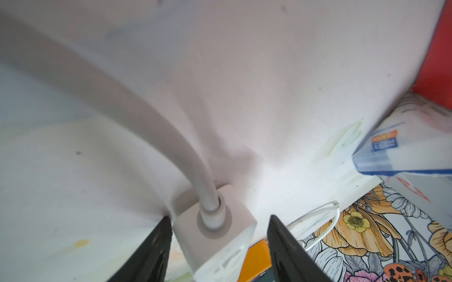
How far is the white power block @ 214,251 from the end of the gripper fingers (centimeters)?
2.4 cm
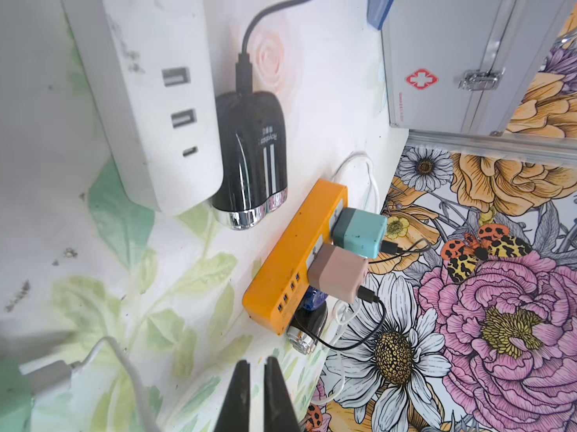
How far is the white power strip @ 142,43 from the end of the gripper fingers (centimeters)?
11.4 cm
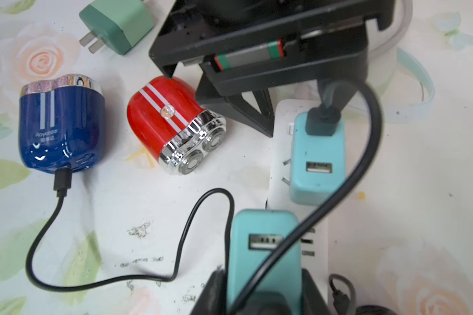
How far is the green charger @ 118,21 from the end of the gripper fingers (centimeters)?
22.7 cm
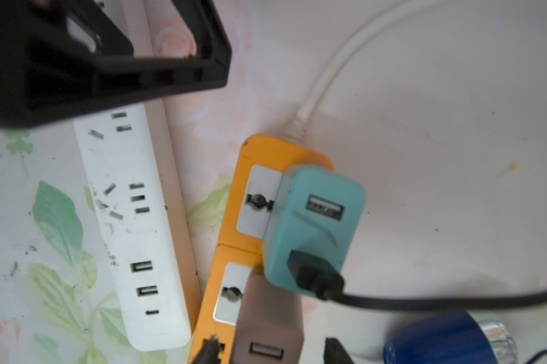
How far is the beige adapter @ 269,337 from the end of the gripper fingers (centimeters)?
0.7 cm
